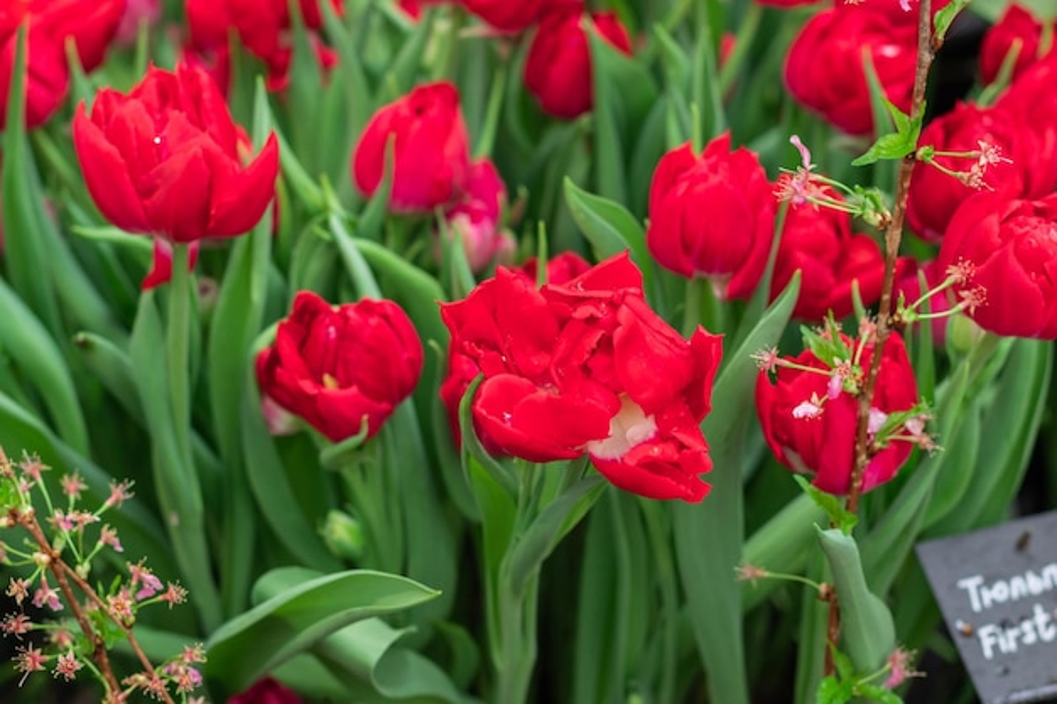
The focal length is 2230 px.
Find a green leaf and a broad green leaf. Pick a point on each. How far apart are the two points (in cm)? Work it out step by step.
Green leaf: pixel (238, 314), depth ≈ 83.5 cm
Broad green leaf: pixel (171, 463), depth ≈ 81.8 cm
Gap in the image plane ≈ 5.9 cm
Depth gap = 83.5 − 81.8 = 1.7 cm
Total distance = √(gap in the image plane² + depth gap²) = √(5.9² + 1.7²) = 6.1 cm
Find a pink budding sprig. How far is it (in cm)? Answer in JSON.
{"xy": [975, 166], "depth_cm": 65.5}
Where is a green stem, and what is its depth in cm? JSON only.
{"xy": [179, 346], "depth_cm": 79.9}
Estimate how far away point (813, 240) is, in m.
0.786
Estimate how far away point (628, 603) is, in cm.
84.0
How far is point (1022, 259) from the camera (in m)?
0.703
